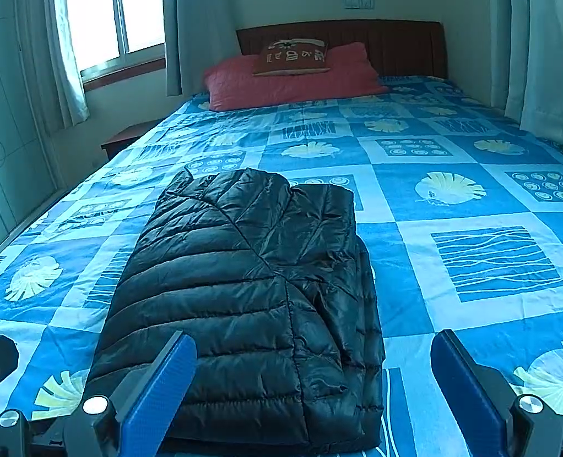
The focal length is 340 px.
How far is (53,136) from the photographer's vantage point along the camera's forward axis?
2.136 meters

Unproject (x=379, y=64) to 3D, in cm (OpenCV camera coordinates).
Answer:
(52.8, -93.7, 169.4)

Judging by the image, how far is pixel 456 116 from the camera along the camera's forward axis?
1028 millimetres

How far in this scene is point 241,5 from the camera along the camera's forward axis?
5.468 ft

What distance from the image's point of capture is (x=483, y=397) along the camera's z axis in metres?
0.068

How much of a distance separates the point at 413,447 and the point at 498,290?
0.232 m

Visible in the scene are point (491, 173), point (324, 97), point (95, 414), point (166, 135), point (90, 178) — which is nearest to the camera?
point (95, 414)

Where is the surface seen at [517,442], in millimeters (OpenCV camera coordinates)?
(54, 50, 53)

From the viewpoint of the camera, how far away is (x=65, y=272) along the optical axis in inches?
19.44

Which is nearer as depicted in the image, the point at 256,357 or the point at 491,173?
the point at 256,357

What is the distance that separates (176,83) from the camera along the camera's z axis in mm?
1817

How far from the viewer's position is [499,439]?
2.19 inches

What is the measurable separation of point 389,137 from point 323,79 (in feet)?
2.409

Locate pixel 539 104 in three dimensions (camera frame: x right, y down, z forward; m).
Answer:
(0.641, -0.332, 0.634)

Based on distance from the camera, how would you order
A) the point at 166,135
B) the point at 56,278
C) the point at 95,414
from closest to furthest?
the point at 95,414
the point at 56,278
the point at 166,135

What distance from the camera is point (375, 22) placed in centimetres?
161.1

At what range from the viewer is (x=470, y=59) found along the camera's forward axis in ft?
4.252

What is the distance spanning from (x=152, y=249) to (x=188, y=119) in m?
1.232

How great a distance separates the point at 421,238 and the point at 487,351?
0.213m

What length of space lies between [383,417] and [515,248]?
12.81 inches

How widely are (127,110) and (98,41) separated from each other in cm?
64.3

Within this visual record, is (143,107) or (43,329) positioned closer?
(43,329)

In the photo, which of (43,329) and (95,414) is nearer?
(95,414)
